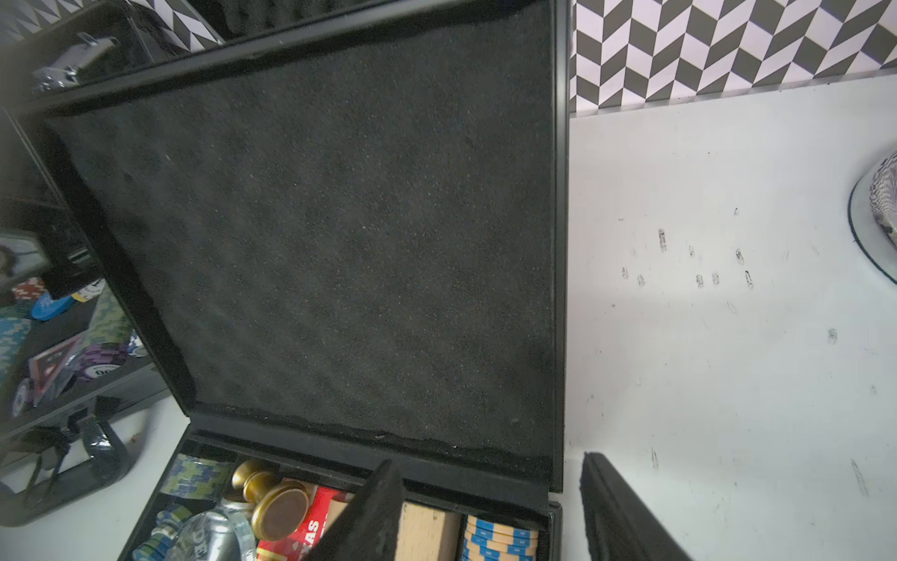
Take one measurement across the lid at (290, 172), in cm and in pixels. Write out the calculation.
Physical size ≈ 21.0 cm
Edges: (289, 429), (292, 28)
Size in pixels = √((292 - 289)² + (429 - 28)²) = 401 px
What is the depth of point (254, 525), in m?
0.196
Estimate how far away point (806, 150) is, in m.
0.282
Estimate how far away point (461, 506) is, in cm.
17.6
